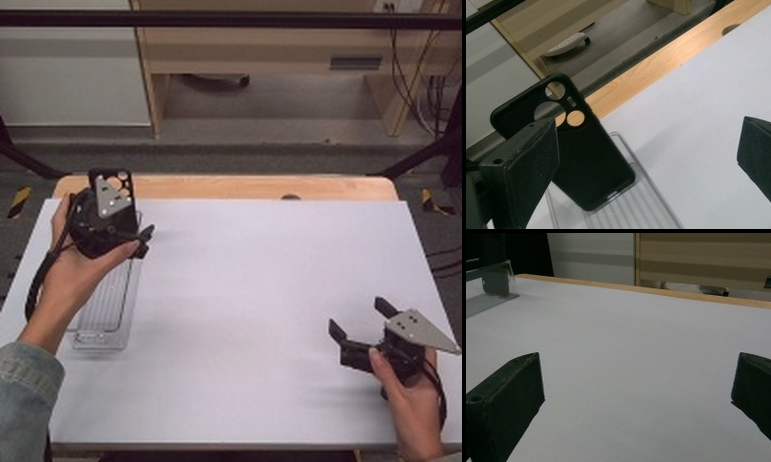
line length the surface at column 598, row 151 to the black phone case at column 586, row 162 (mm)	18
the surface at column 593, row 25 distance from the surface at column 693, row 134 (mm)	1985
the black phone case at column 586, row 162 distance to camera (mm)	233
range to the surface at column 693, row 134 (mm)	280
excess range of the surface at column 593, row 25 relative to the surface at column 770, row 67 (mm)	1715
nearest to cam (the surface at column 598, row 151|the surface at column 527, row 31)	surface at column 598, row 151
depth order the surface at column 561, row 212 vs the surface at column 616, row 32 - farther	surface at column 616, row 32
